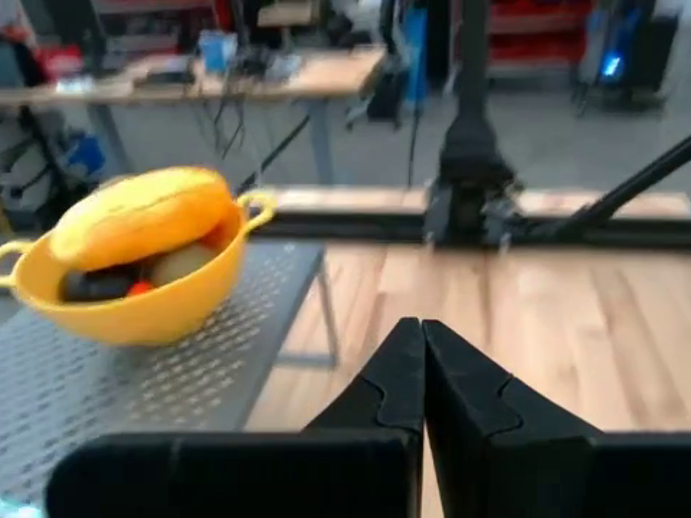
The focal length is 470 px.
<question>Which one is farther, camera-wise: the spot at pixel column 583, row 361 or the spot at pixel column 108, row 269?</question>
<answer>the spot at pixel column 583, row 361</answer>
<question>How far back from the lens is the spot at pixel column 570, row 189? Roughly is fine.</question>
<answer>262 centimetres</answer>
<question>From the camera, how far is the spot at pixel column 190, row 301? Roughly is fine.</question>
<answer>30 centimetres</answer>
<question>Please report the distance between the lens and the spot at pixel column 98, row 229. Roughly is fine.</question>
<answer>29 centimetres</answer>
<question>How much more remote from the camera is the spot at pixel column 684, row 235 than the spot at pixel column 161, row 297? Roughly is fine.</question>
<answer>34 centimetres</answer>
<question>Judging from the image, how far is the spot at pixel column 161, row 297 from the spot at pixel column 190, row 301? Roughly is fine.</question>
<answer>2 centimetres</answer>
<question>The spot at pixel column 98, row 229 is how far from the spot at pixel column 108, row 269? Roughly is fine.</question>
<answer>4 centimetres</answer>
